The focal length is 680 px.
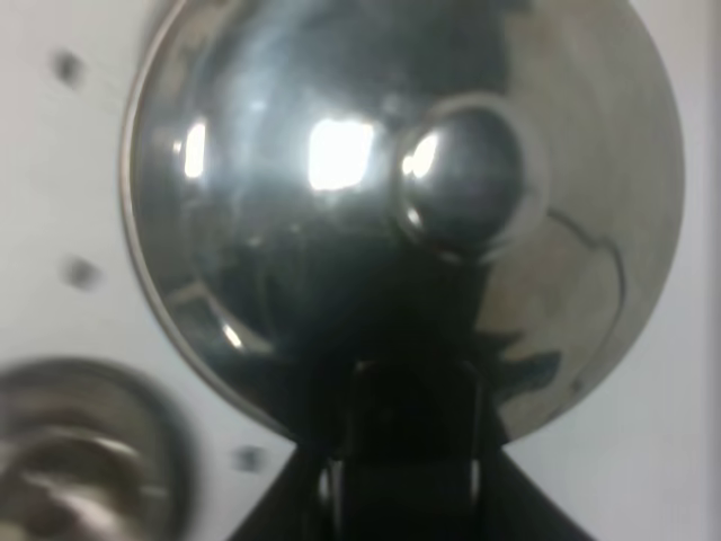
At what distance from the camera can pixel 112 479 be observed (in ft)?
0.771

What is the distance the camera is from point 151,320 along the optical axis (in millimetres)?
252

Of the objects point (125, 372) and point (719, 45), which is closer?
point (125, 372)

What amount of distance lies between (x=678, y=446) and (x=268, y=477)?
9.67 inches

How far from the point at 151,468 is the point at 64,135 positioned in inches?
4.76

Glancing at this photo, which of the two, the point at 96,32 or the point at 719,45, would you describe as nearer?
the point at 96,32

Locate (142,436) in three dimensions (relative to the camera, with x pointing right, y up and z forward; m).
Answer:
(-0.077, -0.058, 0.243)

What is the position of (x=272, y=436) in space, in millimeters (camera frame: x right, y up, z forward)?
(-35, -65, 275)

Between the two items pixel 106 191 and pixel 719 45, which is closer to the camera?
pixel 106 191

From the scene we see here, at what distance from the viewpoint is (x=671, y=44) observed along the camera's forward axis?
395 mm

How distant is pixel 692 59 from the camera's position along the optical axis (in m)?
0.404

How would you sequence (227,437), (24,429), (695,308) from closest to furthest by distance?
(24,429) → (227,437) → (695,308)

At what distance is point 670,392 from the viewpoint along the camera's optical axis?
38.6 cm

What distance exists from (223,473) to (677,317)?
27.2 cm

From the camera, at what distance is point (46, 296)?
9.30 inches

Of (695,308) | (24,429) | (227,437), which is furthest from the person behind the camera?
(695,308)

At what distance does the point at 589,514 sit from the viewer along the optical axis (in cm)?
35.2

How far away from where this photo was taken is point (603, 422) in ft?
1.181

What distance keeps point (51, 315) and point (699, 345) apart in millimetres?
346

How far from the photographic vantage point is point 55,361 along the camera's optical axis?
0.234 meters

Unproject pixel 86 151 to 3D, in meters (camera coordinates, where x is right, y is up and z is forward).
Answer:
(-0.097, 0.043, 0.242)

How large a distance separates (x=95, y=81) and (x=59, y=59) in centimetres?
1.3

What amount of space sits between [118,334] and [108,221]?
1.61 inches
